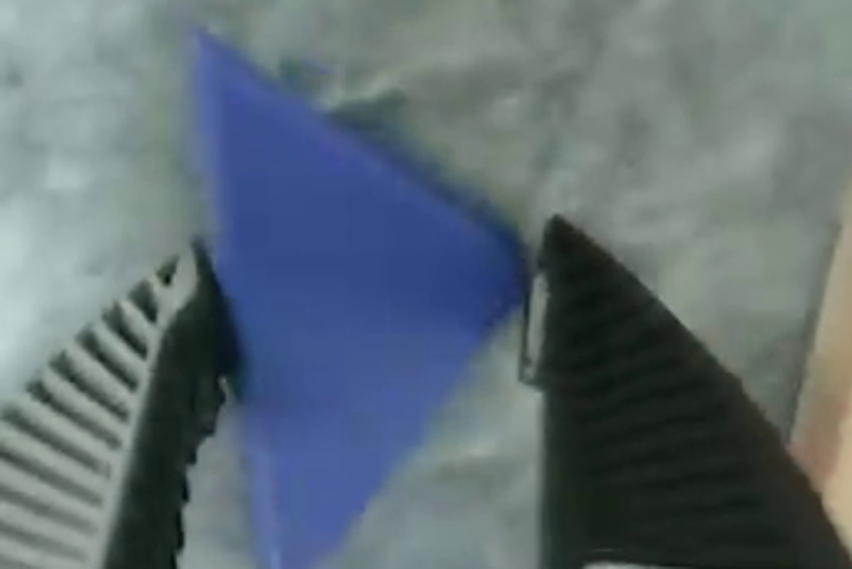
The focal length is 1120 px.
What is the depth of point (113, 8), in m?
0.103
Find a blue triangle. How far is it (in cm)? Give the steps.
Position in the image: (363, 282)
Opposite edges: (234, 321), (522, 280)
Size in pixels = sqrt((522 - 234)**2 + (321 - 280)**2) = 291 px
Real size ~ 2.9 cm
Distance from the camera = focal length * real size / size in pixels = 1120 * 2.9 / 291 = 11.2 cm
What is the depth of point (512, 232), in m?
0.114
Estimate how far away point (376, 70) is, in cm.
10.7
